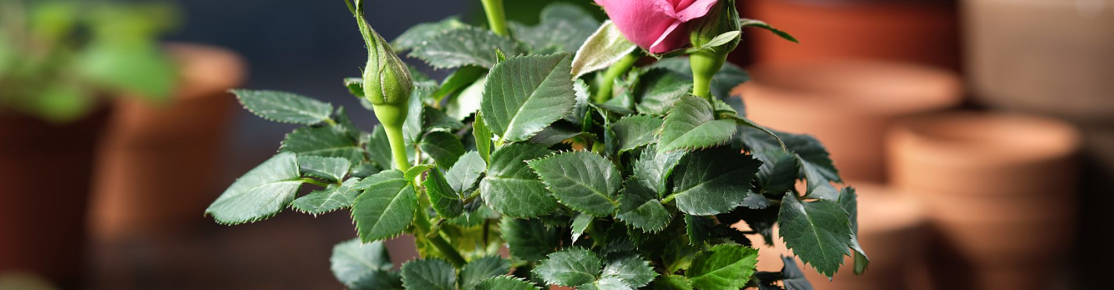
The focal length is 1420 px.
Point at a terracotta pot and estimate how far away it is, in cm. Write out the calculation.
Pixel: (848, 105)
Opposite edges: (745, 102), (959, 101)
Span in the image = √((959 - 745)² + (102 - 101)²) = 214 px
Actual span ≈ 13.8 cm
Distance from the camera = focal length · actual span / span in the image = 1420 · 13.8 / 214 = 91.6 cm
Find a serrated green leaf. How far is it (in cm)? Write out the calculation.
Pixel: (466, 48)
Opposite edges: (410, 53), (520, 44)
Span in the image = √((520 - 410)² + (53 - 44)²) = 110 px
Actual span ≈ 3.6 cm
Distance from the camera = focal length · actual span / span in the image = 1420 · 3.6 / 110 = 46.5 cm
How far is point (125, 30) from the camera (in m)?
1.124
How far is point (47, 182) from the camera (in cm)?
103.0
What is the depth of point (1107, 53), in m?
0.888
